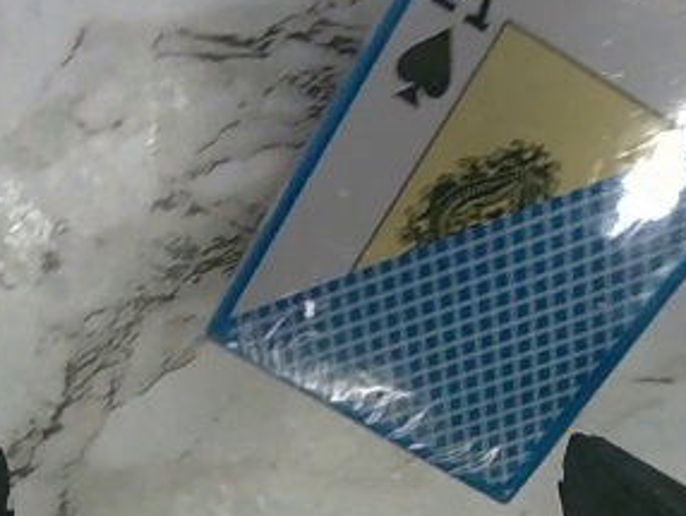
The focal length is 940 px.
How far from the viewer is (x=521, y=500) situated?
0.195 metres

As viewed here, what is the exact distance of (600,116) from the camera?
150mm

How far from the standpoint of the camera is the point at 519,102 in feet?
0.494

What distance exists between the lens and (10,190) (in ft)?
0.608

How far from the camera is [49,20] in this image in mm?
175

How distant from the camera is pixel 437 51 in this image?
0.150 meters

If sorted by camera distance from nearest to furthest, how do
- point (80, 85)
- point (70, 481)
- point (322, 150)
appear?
point (322, 150) < point (80, 85) < point (70, 481)

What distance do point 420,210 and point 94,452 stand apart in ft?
0.310

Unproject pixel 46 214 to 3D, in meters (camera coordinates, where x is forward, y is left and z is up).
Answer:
(0.186, 0.059, 0.008)

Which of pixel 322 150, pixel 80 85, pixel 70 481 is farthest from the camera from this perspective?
pixel 70 481

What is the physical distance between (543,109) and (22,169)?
0.100 meters

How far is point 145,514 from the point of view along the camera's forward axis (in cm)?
20.5

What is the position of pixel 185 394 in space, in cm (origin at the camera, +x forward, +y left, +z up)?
(19.5, 3.3, -2.9)

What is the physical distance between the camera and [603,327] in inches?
6.31

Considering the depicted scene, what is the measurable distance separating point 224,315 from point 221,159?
1.26 inches

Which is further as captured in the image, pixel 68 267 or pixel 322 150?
pixel 68 267

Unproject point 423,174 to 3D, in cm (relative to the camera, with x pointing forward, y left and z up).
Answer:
(15.5, -1.3, 1.3)

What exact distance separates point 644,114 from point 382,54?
42mm

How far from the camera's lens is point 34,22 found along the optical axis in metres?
0.175

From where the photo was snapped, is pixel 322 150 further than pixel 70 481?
No
